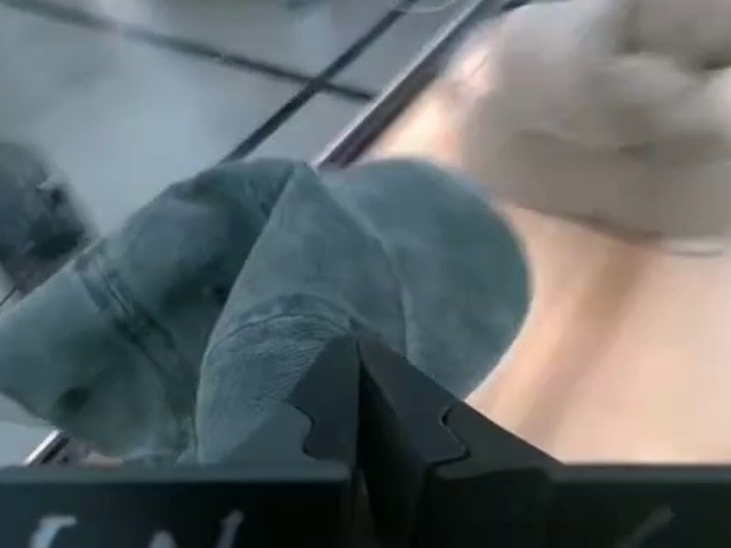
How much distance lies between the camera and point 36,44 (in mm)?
2737

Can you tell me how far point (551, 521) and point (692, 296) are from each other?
434 mm

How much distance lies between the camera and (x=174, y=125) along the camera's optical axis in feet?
7.09

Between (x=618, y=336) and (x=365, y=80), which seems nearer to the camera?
(x=618, y=336)

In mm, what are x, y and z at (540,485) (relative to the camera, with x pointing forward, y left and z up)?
(38, -12, -15)

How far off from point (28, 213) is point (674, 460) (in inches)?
51.67

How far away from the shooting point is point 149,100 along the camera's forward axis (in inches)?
90.22

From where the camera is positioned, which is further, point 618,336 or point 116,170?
point 116,170

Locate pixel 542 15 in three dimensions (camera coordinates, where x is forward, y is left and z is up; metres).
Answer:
(0.437, -0.140, 0.207)

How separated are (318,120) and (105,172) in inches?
34.57

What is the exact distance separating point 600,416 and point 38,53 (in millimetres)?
3271

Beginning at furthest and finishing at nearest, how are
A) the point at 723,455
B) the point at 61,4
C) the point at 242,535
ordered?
the point at 61,4 > the point at 723,455 > the point at 242,535

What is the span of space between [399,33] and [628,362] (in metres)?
2.36

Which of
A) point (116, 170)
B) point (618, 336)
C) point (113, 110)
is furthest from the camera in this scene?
point (113, 110)

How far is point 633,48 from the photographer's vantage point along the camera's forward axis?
398 millimetres

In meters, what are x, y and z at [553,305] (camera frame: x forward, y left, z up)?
(0.415, -0.140, -0.023)

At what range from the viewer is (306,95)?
2221 millimetres

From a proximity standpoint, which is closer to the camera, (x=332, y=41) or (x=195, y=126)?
(x=195, y=126)

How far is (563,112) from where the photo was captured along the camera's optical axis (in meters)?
0.41

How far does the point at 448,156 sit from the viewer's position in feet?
1.73

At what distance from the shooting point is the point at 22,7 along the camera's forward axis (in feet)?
10.09

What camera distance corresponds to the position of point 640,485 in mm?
37

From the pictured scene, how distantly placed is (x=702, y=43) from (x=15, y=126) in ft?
8.79
